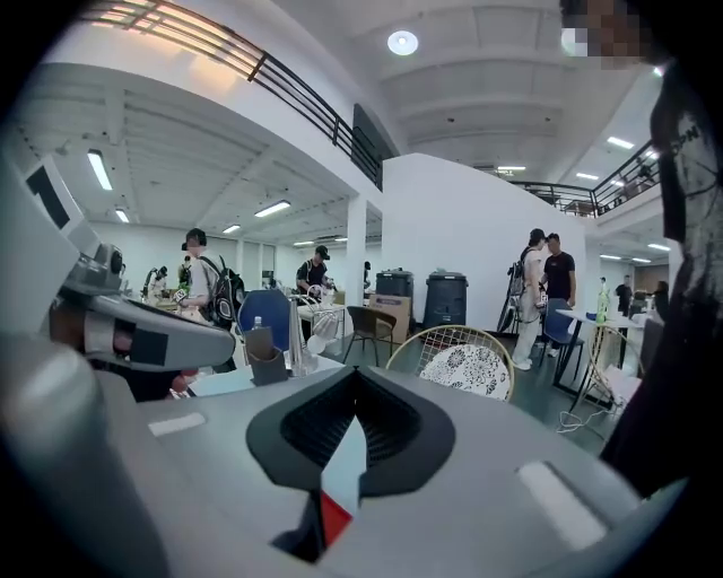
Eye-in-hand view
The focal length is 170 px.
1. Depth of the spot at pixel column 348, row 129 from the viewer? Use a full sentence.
From the lens, the spot at pixel column 348, row 129 is about 2.423 metres away.
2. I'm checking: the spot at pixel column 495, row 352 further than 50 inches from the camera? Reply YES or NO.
NO
